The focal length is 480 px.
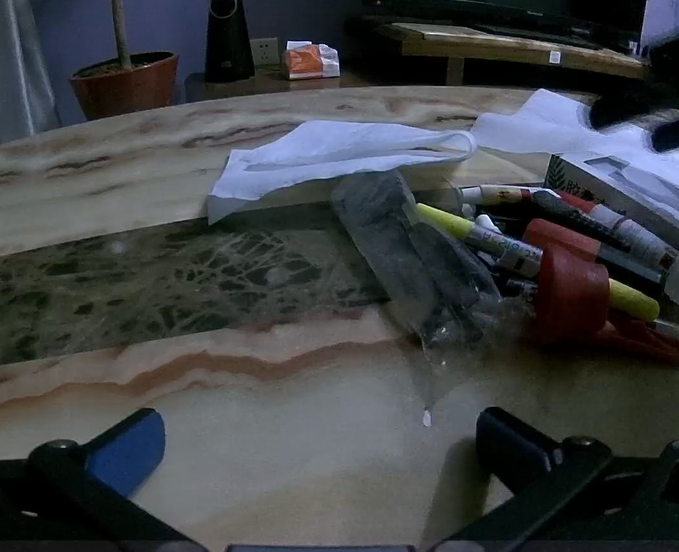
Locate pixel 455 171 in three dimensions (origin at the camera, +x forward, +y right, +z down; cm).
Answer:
(33.7, 8.4, -7.6)

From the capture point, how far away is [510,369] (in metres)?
0.179

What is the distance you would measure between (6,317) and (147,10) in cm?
125.9

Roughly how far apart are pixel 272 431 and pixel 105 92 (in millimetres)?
930

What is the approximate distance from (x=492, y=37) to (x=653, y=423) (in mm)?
1138

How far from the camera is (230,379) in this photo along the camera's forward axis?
17.4 centimetres

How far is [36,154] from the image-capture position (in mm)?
391

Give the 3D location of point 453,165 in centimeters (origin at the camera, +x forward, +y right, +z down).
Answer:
(34.6, 8.6, -8.3)

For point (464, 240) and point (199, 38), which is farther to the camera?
point (199, 38)

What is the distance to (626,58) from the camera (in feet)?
4.075

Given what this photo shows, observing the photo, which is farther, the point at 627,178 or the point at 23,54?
the point at 23,54

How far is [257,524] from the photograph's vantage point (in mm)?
127

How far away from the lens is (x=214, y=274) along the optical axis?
8.96 inches

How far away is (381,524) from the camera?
0.419ft

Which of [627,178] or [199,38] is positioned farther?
[199,38]

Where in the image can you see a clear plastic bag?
(415,262)

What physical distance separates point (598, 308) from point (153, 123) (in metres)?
0.426

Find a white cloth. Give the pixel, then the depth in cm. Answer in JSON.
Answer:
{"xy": [331, 159], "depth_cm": 28.3}

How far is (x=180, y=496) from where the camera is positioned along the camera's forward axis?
0.132 m
